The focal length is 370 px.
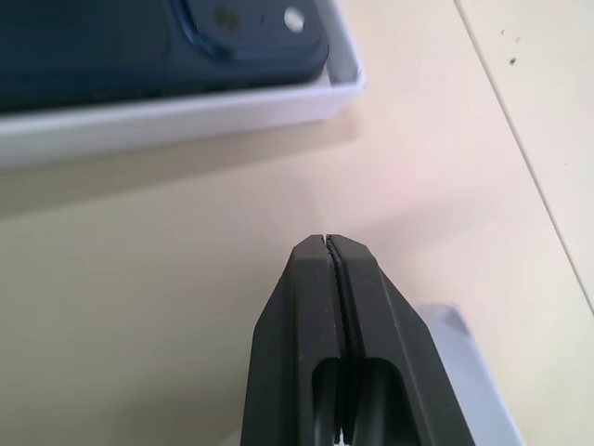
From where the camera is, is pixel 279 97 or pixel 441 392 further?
pixel 279 97

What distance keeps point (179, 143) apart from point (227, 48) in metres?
0.032

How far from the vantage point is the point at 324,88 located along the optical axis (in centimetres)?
12.1

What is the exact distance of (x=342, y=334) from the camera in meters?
0.062

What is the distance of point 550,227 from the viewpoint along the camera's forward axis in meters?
0.195

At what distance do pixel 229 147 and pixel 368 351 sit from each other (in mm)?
85

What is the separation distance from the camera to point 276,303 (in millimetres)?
69

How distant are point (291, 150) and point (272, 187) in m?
0.017

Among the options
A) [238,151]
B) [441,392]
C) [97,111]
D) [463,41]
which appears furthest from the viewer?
[463,41]

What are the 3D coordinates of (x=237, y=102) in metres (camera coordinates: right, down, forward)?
(-0.016, -0.034, 0.105)

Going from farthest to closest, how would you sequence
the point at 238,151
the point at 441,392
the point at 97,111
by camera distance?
the point at 238,151, the point at 97,111, the point at 441,392

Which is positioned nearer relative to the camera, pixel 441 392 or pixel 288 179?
pixel 441 392

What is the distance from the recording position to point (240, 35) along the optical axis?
10.2 centimetres

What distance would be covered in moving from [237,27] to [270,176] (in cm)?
4.6

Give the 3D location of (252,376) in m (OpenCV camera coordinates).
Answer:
(-0.007, 0.026, 0.061)

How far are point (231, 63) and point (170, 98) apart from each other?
19mm

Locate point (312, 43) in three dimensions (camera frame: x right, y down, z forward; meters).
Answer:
(0.006, -0.056, 0.114)

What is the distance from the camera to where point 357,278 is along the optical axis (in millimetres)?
70

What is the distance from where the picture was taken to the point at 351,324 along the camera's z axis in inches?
2.45

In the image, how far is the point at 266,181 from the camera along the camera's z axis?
12.4 cm

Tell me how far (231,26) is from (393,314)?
0.087 m

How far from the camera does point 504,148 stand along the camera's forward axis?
0.625 ft

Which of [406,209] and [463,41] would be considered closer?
[406,209]
